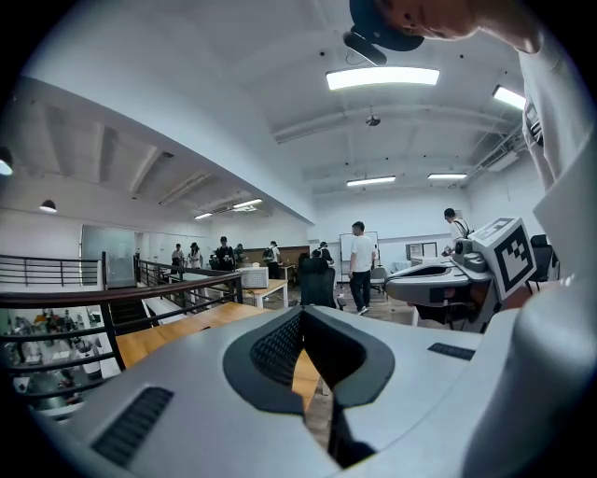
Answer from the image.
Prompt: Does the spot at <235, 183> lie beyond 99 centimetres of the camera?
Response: Yes.

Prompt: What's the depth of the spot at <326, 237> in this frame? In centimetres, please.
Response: It's about 468.9 centimetres away.

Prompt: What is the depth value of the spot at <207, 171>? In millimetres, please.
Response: Somewhere near 1290 millimetres.

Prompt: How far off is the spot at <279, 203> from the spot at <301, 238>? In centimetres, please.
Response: Roughly 267.9 centimetres in a straight line.

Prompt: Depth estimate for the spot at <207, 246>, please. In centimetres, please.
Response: Somewhere near 594.1 centimetres.

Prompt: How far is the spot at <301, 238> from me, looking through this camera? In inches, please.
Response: Somewhere near 201.0 inches.

